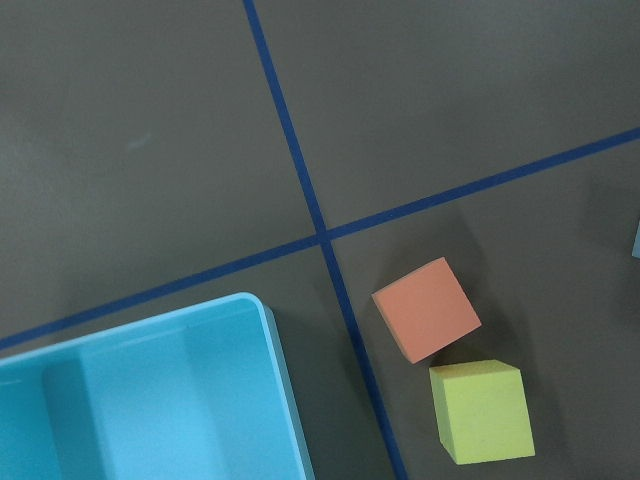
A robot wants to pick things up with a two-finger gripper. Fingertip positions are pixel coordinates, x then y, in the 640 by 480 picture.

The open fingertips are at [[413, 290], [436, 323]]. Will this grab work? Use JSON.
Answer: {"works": false, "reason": "too_narrow"}

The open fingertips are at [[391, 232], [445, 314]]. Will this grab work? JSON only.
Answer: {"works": false, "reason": "finger_hits_object"}

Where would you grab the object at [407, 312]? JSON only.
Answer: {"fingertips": [[377, 332], [465, 285]]}

